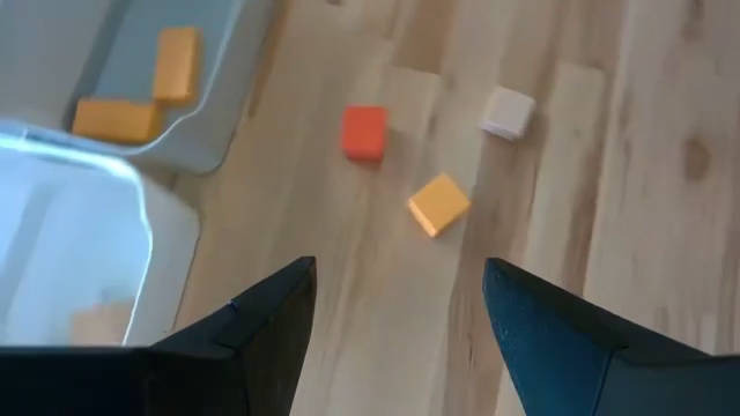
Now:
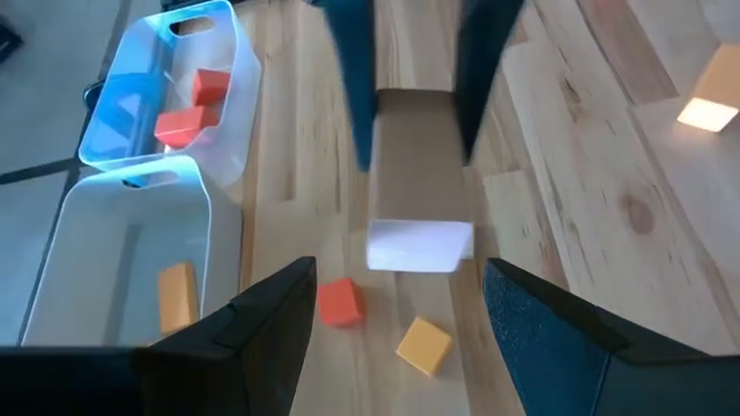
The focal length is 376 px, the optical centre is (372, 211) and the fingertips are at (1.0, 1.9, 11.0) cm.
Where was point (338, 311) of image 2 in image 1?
[357, 140]
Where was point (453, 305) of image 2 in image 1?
[477, 178]
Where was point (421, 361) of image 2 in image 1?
[433, 216]
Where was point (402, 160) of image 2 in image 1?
out of view
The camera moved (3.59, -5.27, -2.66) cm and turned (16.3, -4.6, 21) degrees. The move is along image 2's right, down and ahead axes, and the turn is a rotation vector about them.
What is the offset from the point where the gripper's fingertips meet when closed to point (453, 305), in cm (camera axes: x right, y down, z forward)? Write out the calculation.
Same point in image 1: (477, 178)
Lens distortion: small
Without the rotation = (477, 178) rotated by (-16.3, 4.6, -21) degrees = (510, 242)
Shift in y = 242 - 305 = -63 px
Pixels from centre = 242 - 211 = 31 px
Depth = (focal length × move down - pixels from centre × move ahead) / shift = (376 × (-5.27) - 31 × (-2.66)) / (-63) = (-1981.52 - (-82.46)) / (-63) = -1899.06 / (-63) = 30.1 cm
Right of the camera = (x - centre x) × depth / focal length = (453 - 372) × 30.1 / 376 = 6.5 cm
Down from the camera = (y - centre y) × depth / focal length = (305 - 211) × 30.1 / 376 = 7.5 cm
Offset = (right, down, depth) - fingertips = (6.5, 7.5, 30.1) - (1.0, 1.9, 11.0) = (5.5, 5.6, 19.1) cm
Would the fingertips close on that exact spot? no
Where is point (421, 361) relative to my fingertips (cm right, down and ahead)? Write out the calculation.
Same point in image 1: (433, 216)
Lens distortion: small
Without the rotation = (433, 216) rotated by (-16.3, 4.6, -21) degrees = (485, 295)
Shift in y = 295 - 361 = -66 px
Pixels from centre = 295 - 211 = 84 px
Depth = (focal length × move down - pixels from centre × move ahead) / shift = (376 × (-5.27) - 84 × (-2.66)) / (-66) = (-1981.52 - (-223.44)) / (-66) = -1758.08 / (-66) = 26.6 cm
Right of the camera = (x - centre x) × depth / focal length = (421 - 372) × 26.6 / 376 = 3.5 cm
Down from the camera = (y - centre y) × depth / focal length = (361 - 211) × 26.6 / 376 = 10.6 cm
Offset = (right, down, depth) - fingertips = (3.5, 10.6, 26.6) - (1.0, 1.9, 11.0) = (2.5, 8.7, 15.6) cm
Would the fingertips close on that exact spot? no
